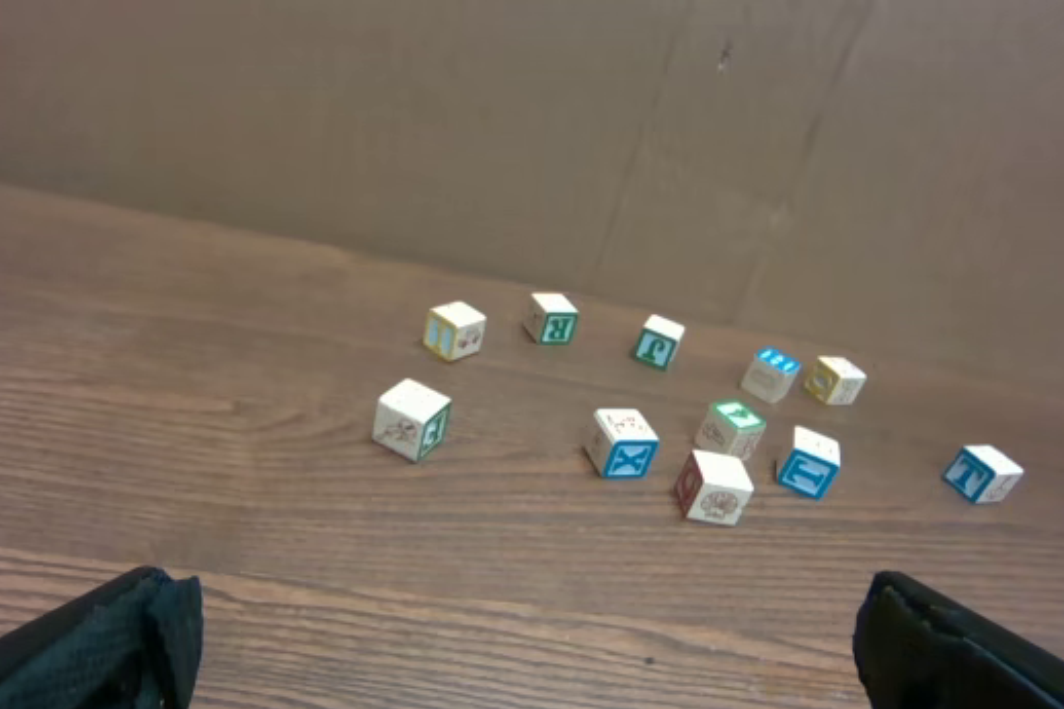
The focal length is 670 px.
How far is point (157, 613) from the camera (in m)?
0.086
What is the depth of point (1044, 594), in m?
0.402
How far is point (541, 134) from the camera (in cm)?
56.9
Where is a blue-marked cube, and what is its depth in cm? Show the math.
Pixel: (984, 473)
Endpoints: (964, 497), (1000, 451)
Apparent size = √((1000 − 964)² + (497 − 451)²) = 58 px
True size ≈ 4.1 cm
Depth = focal length × true size ÷ apparent size = 670 × 4.1 ÷ 58 = 47.4 cm
